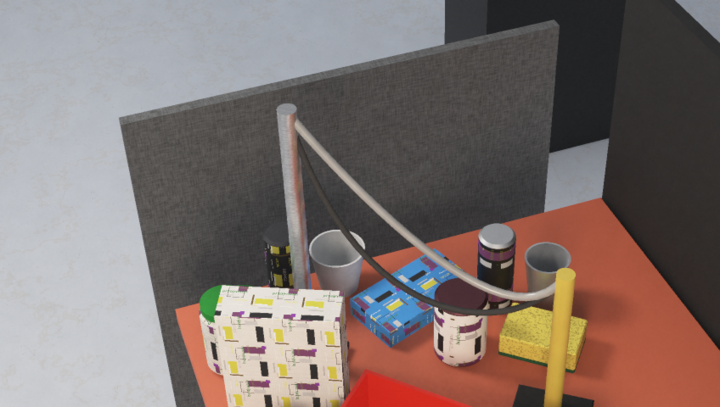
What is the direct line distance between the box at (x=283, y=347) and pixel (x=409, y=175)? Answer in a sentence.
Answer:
The distance from the box at (x=283, y=347) to pixel (x=409, y=175) is 62 cm.
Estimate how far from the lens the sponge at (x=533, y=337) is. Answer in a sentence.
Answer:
From the viewpoint of this photo, the sponge at (x=533, y=337) is 173 cm away.
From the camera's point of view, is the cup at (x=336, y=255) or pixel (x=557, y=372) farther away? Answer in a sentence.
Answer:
From the camera's viewpoint, the farther of pixel (x=557, y=372) and the cup at (x=336, y=255) is the cup at (x=336, y=255).
